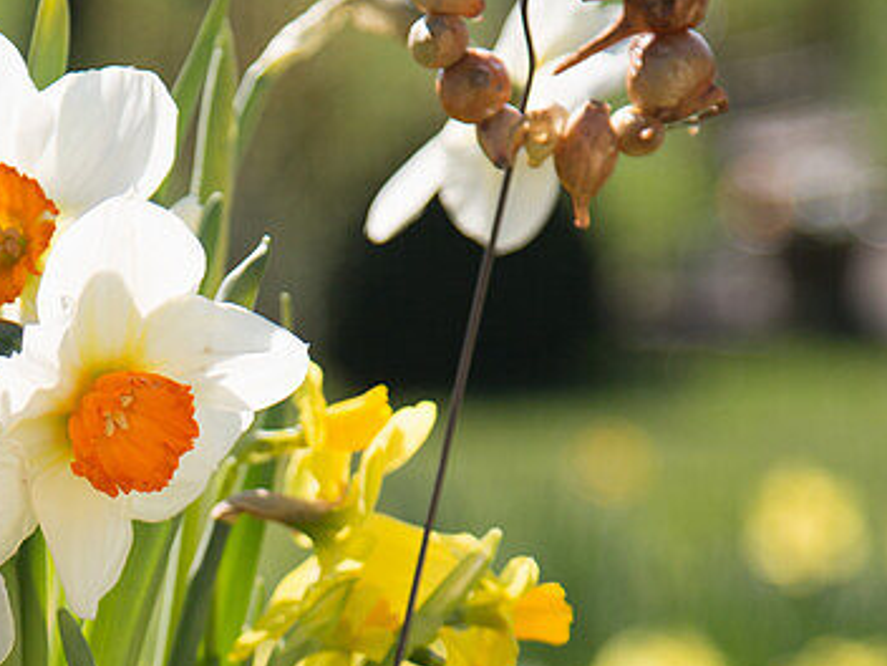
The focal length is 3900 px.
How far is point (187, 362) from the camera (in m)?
0.83
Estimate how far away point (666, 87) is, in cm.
83.7
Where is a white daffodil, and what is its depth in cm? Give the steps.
Location: (127, 389)
Opposite edges: (69, 601), (180, 220)
Apparent size = √((180 − 69)² + (601 − 220)²) = 397 px
True size ≈ 8.4 cm
Distance from the camera = focal length × true size ÷ apparent size = 3900 × 8.4 ÷ 397 = 82.5 cm
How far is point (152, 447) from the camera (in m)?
0.81
